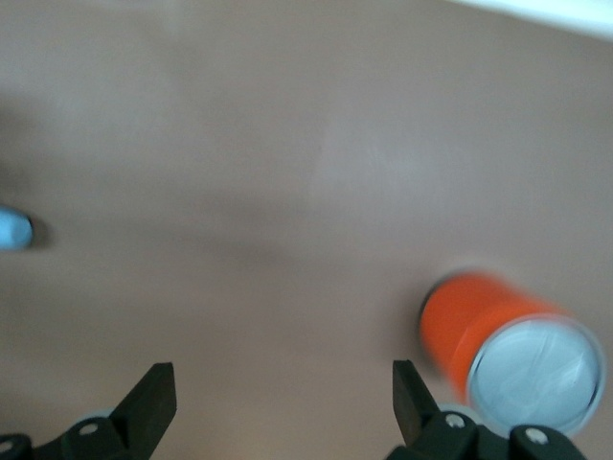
If air were blown at the grey pull-tab lid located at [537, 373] from the photo's middle outward, which way would the grey pull-tab lid be pushed, left or right?
(1) left
(2) right
(2)

Taking x to grow rightward, would the offset dx = x_object - x_centre for the grey pull-tab lid be positive or negative?
(1) negative
(2) positive
(2)

